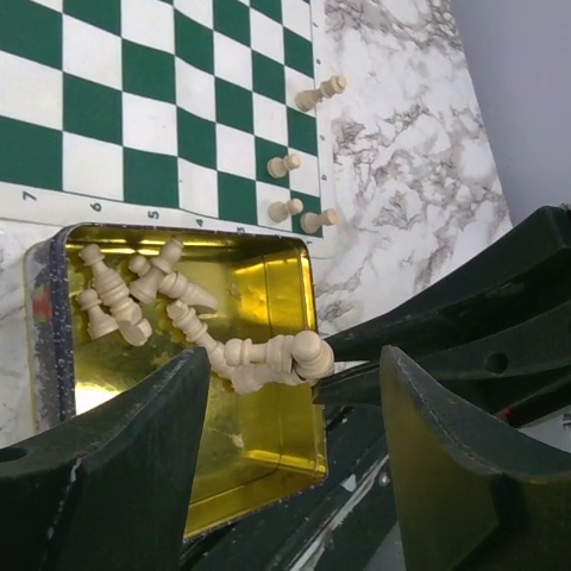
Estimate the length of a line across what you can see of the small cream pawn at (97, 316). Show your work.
Real size ≈ 2.8 cm
Opposite edges: (85, 289), (105, 333)
Apparent size = √((105 - 85)² + (333 - 289)²) = 48 px
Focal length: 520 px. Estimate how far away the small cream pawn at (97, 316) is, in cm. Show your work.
Depth = focal length × real size / apparent size = 520 × 2.8 / 48 = 30.3 cm
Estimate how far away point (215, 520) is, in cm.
29.0
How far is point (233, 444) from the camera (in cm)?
36.0
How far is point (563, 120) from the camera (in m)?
0.710
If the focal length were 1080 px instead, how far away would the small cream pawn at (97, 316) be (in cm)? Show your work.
Depth = focal length × real size / apparent size = 1080 × 2.8 / 48 = 63.0 cm
